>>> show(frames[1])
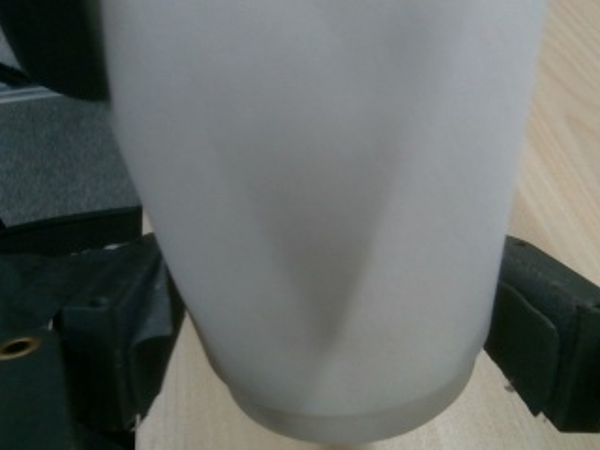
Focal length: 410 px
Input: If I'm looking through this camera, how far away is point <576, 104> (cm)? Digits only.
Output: 24.7
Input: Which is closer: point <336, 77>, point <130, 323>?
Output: point <336, 77>
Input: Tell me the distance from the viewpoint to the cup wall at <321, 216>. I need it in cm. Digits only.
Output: 5.3
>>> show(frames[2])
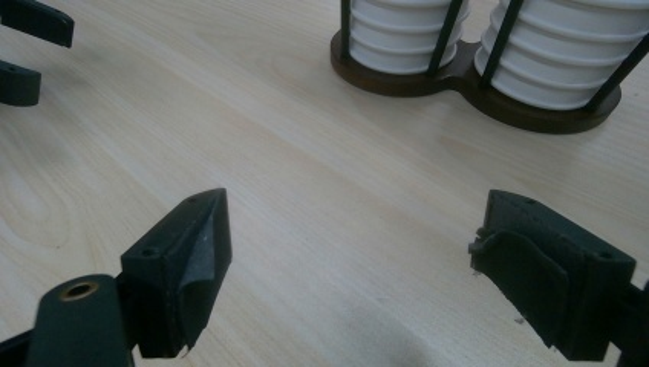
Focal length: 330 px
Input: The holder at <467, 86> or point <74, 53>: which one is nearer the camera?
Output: holder at <467, 86>
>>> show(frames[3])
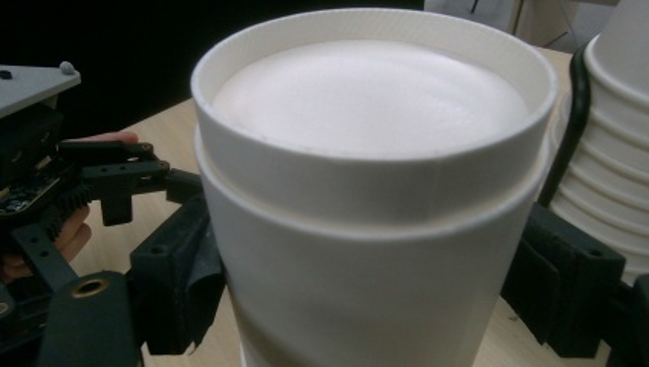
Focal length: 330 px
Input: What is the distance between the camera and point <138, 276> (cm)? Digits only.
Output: 6.3
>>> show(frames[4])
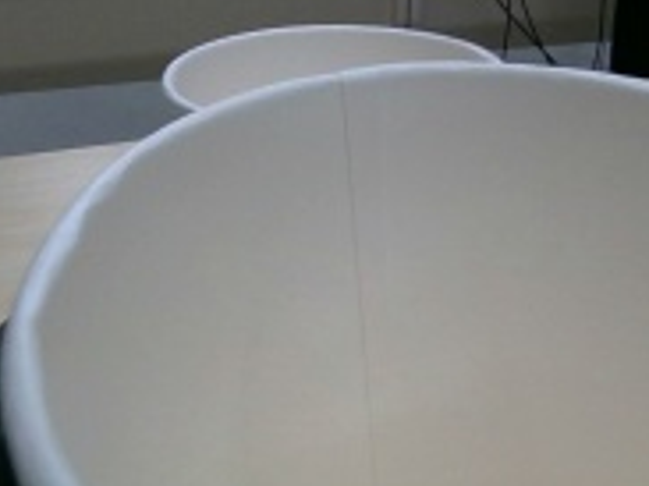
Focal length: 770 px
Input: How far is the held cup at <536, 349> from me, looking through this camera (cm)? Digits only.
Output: 14.3
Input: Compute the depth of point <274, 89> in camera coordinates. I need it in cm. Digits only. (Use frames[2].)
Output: 25.4
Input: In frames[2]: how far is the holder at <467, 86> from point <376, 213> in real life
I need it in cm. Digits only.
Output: 12.4
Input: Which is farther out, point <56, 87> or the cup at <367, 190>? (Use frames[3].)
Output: point <56, 87>
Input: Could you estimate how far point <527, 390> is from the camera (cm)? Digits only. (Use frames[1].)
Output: 7.9
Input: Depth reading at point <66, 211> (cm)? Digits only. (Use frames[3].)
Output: 18.2
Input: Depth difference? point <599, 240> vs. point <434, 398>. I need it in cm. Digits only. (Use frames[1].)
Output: 11.8
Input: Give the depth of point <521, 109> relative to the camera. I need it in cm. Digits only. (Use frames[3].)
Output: 6.1
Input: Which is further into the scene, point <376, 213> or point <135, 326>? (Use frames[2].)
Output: point <376, 213>
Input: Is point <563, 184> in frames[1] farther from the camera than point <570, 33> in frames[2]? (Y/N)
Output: Y
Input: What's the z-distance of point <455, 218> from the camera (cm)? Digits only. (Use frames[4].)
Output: 13.6
